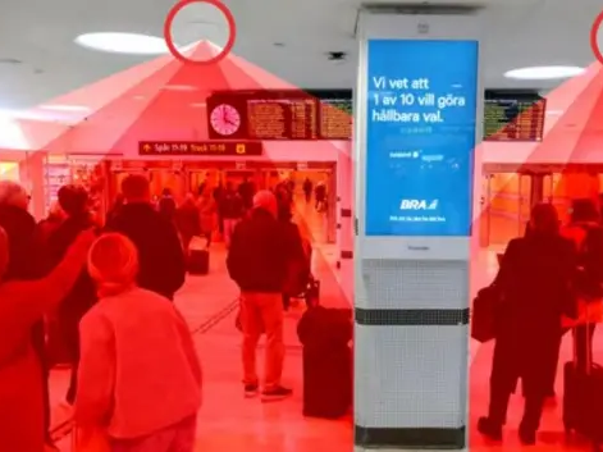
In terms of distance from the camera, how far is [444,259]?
4.27 m

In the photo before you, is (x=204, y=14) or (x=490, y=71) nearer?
(x=204, y=14)

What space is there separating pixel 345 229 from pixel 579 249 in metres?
4.54

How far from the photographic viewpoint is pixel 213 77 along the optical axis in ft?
25.9

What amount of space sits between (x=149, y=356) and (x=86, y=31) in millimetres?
3684

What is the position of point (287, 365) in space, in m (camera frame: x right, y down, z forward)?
(-0.13, 1.35, 6.25)

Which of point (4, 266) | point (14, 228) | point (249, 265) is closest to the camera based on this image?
point (4, 266)

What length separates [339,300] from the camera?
30.1 ft

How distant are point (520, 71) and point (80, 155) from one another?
1012cm

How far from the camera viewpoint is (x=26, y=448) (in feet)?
9.86

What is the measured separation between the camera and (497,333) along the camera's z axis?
4.44 metres

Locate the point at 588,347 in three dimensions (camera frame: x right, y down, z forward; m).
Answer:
(2.08, 0.88, 4.60)

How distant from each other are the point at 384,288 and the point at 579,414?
5.45ft

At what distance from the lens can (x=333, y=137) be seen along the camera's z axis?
7916mm

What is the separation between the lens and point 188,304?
9.35 m

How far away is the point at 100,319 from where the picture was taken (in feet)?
8.17

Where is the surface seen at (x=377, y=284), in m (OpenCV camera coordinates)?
(0.50, 0.39, 4.27)

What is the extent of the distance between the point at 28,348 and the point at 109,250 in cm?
67

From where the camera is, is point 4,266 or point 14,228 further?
point 14,228

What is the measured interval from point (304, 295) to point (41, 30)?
4.68m

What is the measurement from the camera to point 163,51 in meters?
6.13

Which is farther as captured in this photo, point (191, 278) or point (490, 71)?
point (191, 278)

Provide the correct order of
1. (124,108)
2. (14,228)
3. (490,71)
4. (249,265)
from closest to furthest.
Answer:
(14,228), (249,265), (490,71), (124,108)
